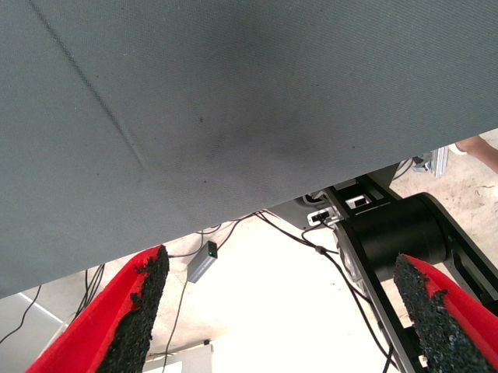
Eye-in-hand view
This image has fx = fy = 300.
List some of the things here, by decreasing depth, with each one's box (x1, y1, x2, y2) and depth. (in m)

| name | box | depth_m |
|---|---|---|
| gray power adapter | [187, 241, 218, 283] | 1.391 |
| black metal frame | [324, 175, 498, 373] | 0.712 |
| black cylinder | [347, 194, 447, 281] | 0.489 |

